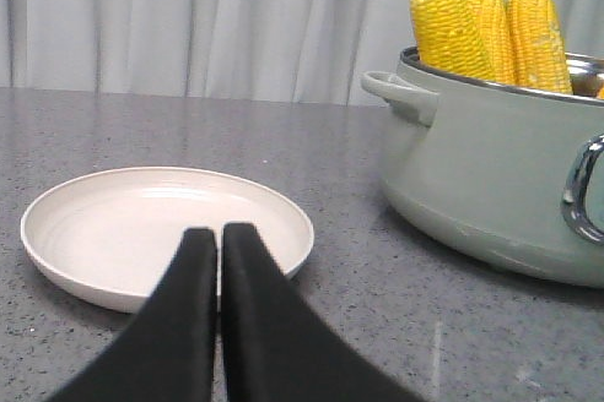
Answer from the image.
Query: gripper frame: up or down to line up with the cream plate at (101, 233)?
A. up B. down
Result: B. down
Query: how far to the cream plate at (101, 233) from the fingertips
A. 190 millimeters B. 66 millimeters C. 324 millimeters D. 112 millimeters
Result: C. 324 millimeters
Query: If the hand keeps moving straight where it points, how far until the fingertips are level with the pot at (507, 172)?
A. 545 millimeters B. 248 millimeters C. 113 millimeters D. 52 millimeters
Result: B. 248 millimeters
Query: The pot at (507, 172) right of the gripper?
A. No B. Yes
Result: B. Yes
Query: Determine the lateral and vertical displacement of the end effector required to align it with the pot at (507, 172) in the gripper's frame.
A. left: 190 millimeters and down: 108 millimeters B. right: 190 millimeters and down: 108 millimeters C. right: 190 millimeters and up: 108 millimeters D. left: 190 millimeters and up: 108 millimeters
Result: B. right: 190 millimeters and down: 108 millimeters
